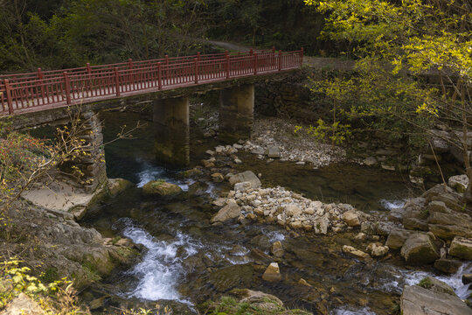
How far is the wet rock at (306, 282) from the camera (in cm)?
890.6
